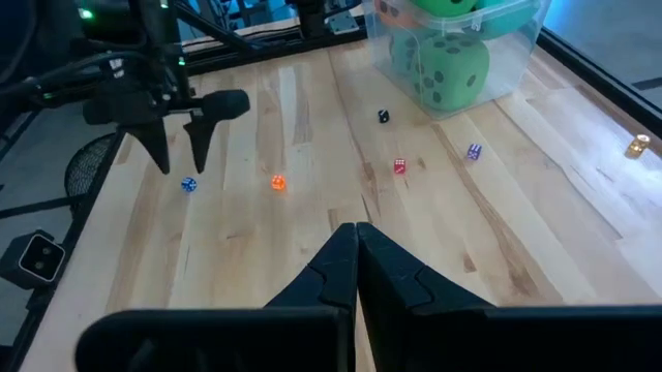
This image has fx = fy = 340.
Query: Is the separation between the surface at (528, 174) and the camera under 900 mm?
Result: Yes
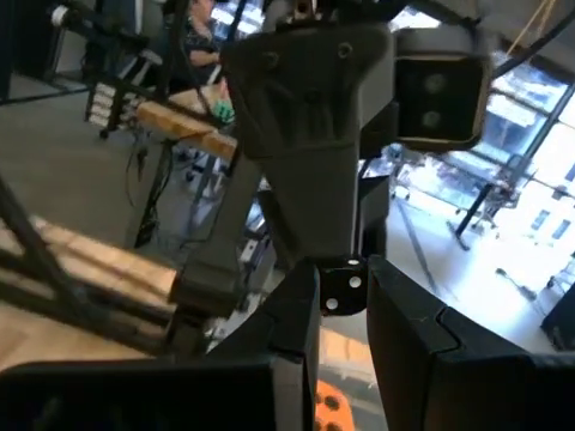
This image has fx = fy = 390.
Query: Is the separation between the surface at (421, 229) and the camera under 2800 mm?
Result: No
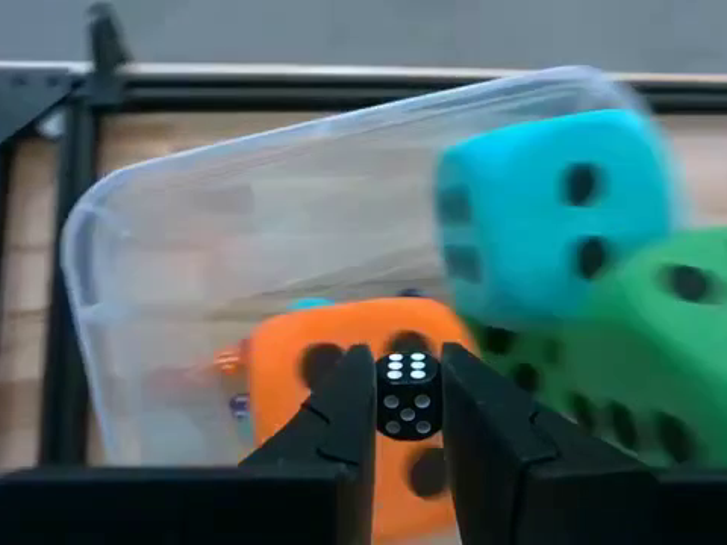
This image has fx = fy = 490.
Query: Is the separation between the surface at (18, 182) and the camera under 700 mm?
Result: Yes
